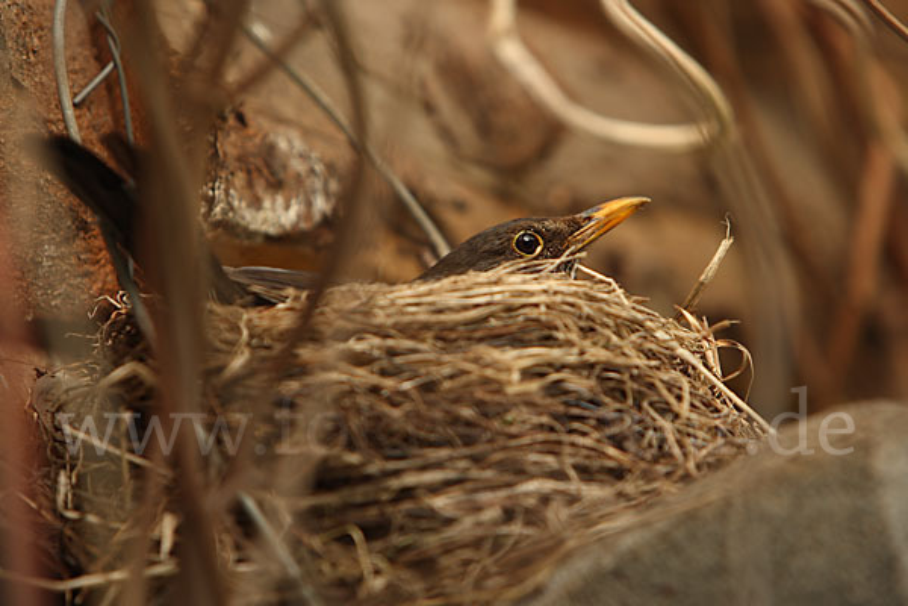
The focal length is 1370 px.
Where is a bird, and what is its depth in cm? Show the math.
Location: (270, 281)
Endpoints: (47, 167), (633, 212)
Span in pixels = √((633 - 47)² + (212 - 167)²) = 588 px
True span ≈ 20.3 cm
Depth = focal length × true span / span in pixels = 1370 × 20.3 / 588 = 47.3 cm
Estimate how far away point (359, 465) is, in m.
0.374
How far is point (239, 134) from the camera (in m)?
0.543
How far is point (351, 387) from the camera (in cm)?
38.2
